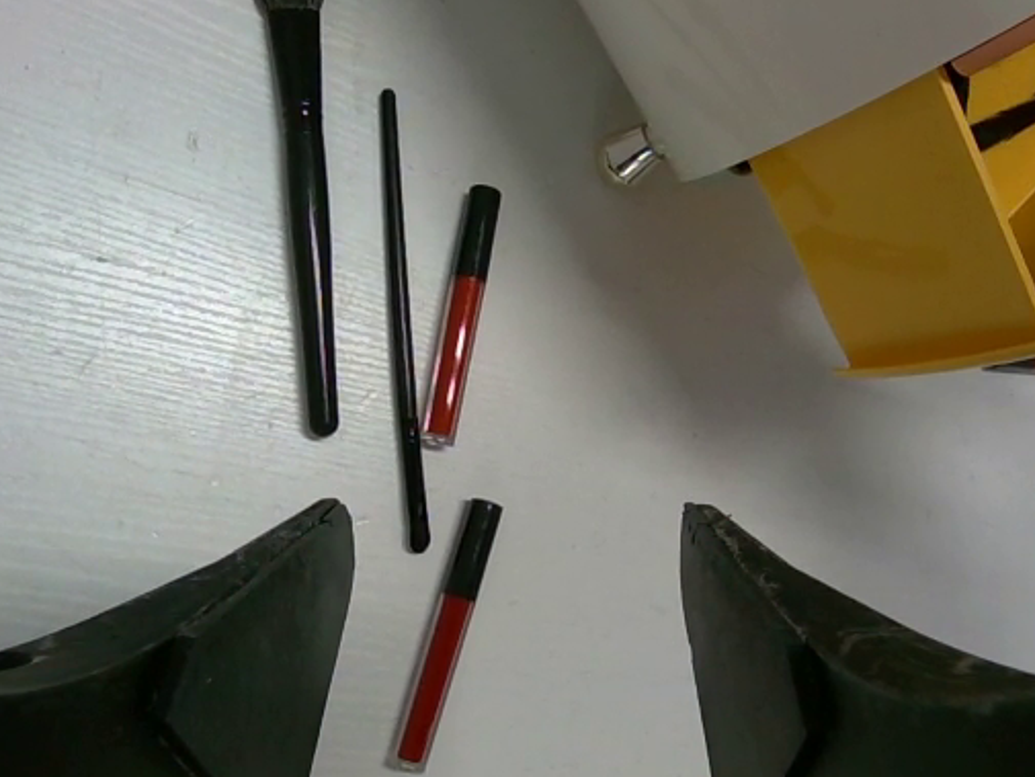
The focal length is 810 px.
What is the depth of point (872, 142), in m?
0.227
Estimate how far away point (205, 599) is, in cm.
9.5
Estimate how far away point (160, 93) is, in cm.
27.1
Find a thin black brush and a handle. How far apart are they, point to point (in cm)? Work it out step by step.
Thin black brush: at (396, 228), depth ≈ 30.6 cm
Handle: at (296, 27), depth ≈ 28.3 cm
Offset across the image ≈ 7.3 cm
Depth offset = 30.6 − 28.3 = 2.3 cm
Straight-line distance = √(offset across the image² + depth offset²) = √(7.3² + 2.3²) = 7.7 cm
